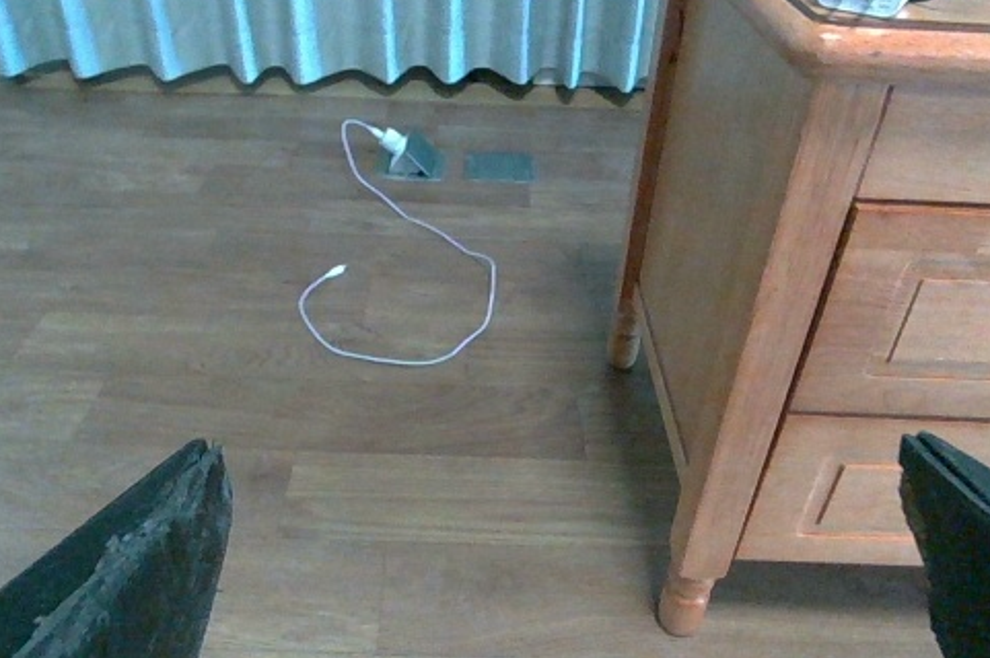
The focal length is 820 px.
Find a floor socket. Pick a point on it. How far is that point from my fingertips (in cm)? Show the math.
Where the fingertips would meet: at (555, 459), depth ≈ 10.2 cm
Floor socket: at (499, 167), depth ≈ 148.0 cm
Ahead = object depth - fingertip depth = 148.0 - 10.2 = 137.8 cm
Right of the fingertips ≈ 3.8 cm
Down from the fingertips ≈ -27.5 cm
Straight-line distance = √(ahead² + right² + down²) = √(137.8² + 3.8² + (-27.5)²) = 140.6 cm
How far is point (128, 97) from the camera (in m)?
1.717
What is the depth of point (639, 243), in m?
0.882
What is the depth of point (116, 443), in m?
0.871
